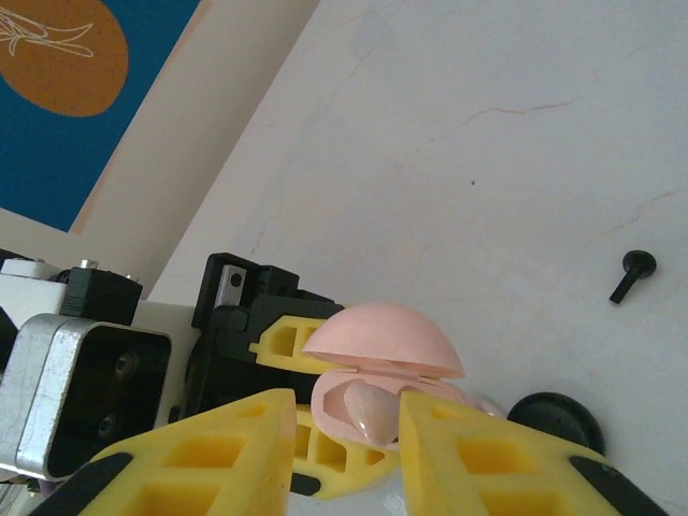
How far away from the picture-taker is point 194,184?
2.324ft

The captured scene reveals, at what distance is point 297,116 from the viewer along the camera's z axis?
0.561 m

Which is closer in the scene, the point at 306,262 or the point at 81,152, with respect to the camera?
the point at 306,262

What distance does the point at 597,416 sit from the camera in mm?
225

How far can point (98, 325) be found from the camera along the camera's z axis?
0.381 ft

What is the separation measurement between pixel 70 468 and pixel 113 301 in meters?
0.048

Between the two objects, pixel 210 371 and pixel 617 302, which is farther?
pixel 617 302

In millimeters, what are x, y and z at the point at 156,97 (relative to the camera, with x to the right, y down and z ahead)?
(-280, -242, 632)

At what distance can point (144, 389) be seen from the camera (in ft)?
0.432

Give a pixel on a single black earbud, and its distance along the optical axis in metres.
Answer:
(632, 272), 0.230 metres

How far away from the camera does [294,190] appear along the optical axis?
1.636ft

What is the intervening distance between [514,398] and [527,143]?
7.30 inches

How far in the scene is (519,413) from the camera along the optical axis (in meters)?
0.234

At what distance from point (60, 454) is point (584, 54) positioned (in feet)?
1.263

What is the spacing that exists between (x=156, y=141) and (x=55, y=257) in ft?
0.748

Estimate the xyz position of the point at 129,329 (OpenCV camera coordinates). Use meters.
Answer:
(-0.064, 0.021, 0.126)

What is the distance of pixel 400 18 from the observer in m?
0.491

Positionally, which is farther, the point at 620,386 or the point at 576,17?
the point at 576,17
